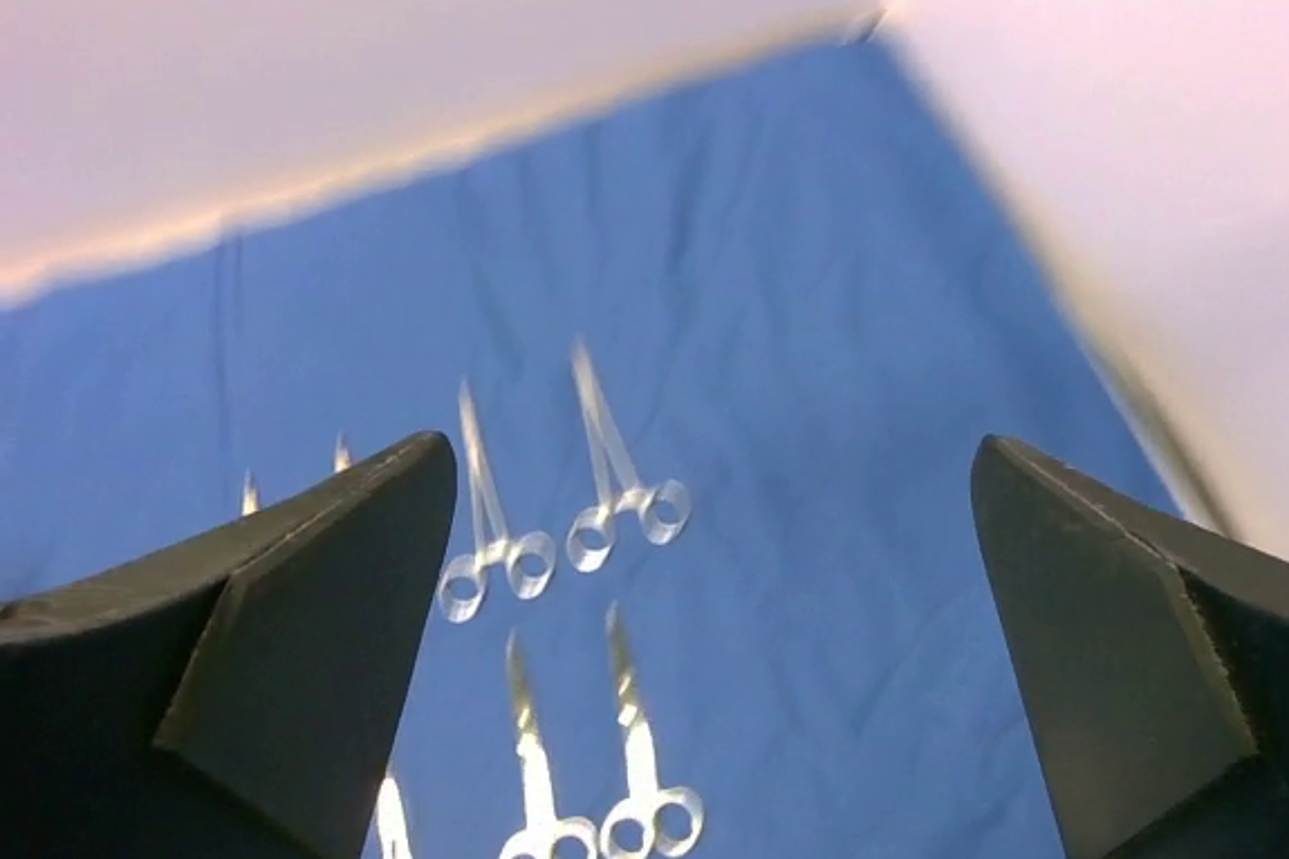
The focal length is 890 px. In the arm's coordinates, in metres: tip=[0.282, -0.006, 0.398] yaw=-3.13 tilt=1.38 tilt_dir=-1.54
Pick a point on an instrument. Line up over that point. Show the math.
Instrument: at (640, 808)
Where the gripper would land: (786, 709)
Gap right in the image ≈ -0.081 m
Gap up in the image ≈ -0.050 m
Image right, in the arm's axes = (cos(yaw), sin(yaw)) = (cos(-3.13), sin(-3.13)) = (-1.000, -0.012)
Image up, in the arm's axes = (-sin(yaw), cos(yaw)) = (0.012, -1.000)
Move = gap right × image right + gap up × image up = -0.081 × (-1.000, -0.012) + (-0.050) × (0.012, -1.000) = (0.080, 0.051) m
New position = tip + move = (0.282, -0.006) + (0.080, 0.051) = (0.362, 0.045) m
Distance to move = √(0.080² + 0.051²) = 0.095 m
Already lined up (within 0.02 m)? 0.095 ≥ 0.02, so no
